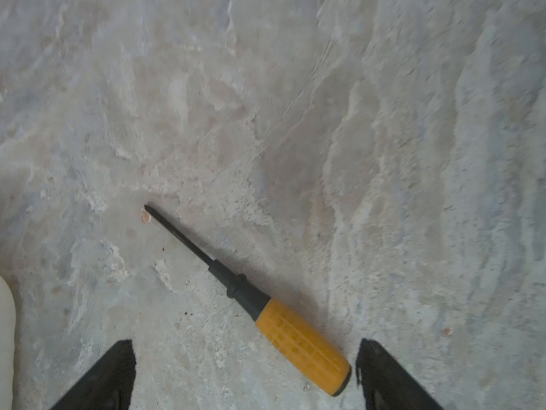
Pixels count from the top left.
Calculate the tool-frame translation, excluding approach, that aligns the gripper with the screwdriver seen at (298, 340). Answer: right 2.9 cm / down 5.5 cm
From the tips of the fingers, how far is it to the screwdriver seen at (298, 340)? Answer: 7.7 cm
